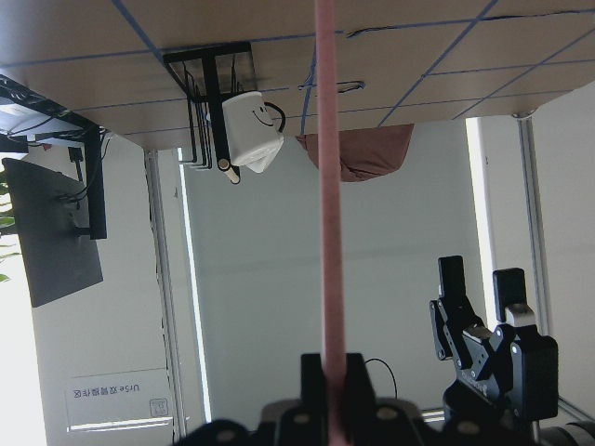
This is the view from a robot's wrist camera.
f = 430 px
What's the camera depth reading for the spot at [372, 257]?
Roughly 2.55 m from the viewpoint.
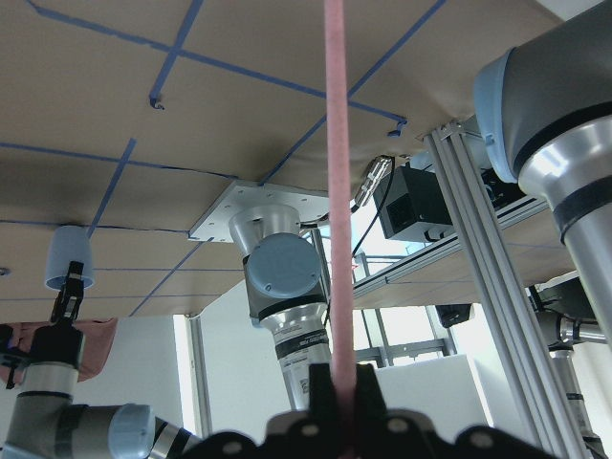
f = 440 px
What's the camera depth reading for the spot at [281, 197]?
Roughly 0.86 m from the viewpoint.
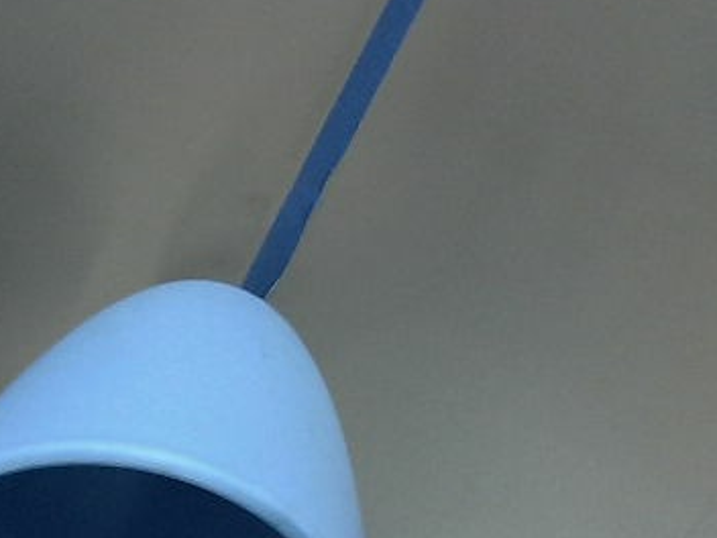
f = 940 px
What's the camera depth reading for the spot at [253, 398]?
Roughly 0.16 m from the viewpoint.
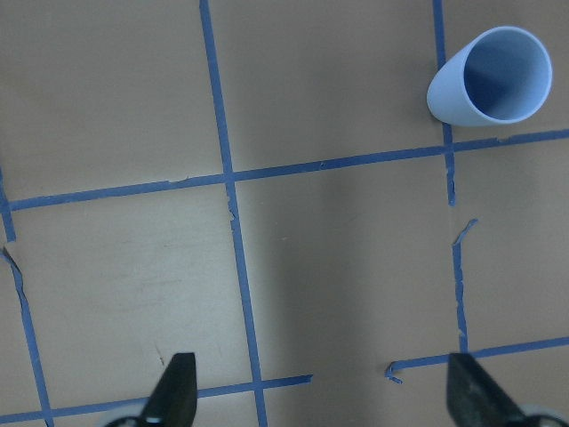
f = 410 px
What's the camera depth reading for the spot at [405, 36]?
Roughly 0.43 m from the viewpoint.
